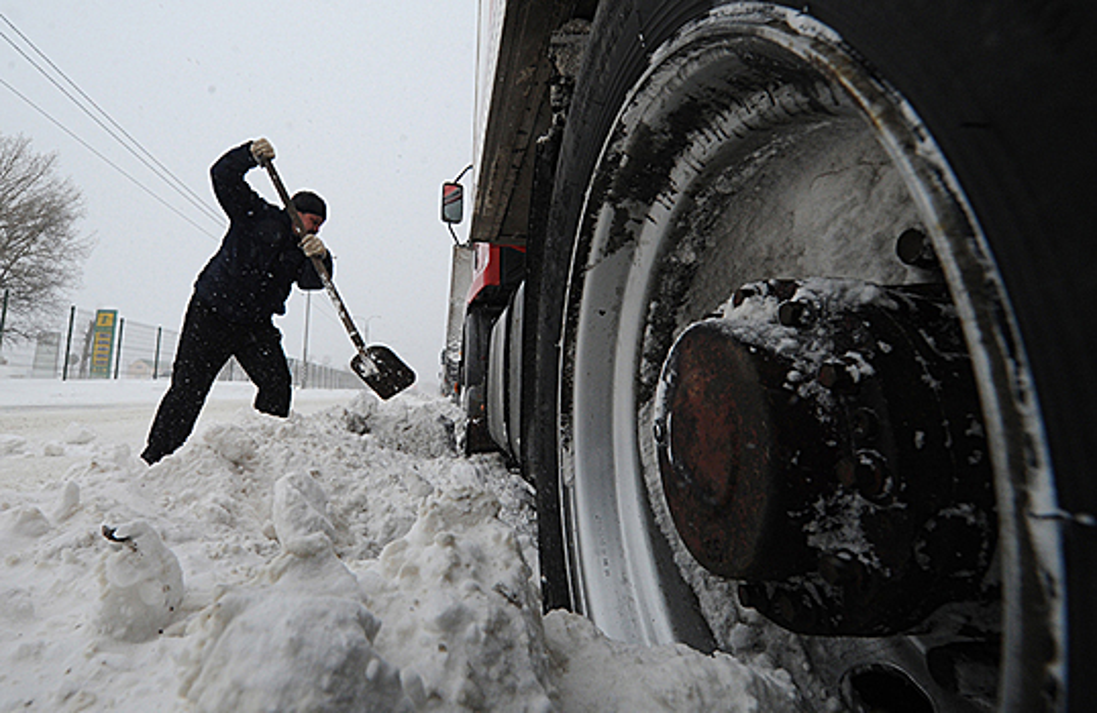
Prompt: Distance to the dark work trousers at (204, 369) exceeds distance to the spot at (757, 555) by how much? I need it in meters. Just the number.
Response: 1.94

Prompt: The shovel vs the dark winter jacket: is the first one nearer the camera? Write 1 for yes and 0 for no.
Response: 0

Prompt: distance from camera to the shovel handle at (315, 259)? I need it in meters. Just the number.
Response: 3.56

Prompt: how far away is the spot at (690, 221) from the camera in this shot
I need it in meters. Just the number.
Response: 1.43

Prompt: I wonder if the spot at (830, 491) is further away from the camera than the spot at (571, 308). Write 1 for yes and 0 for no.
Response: 0

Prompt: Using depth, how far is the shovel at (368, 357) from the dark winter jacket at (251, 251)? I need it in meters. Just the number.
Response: 1.05

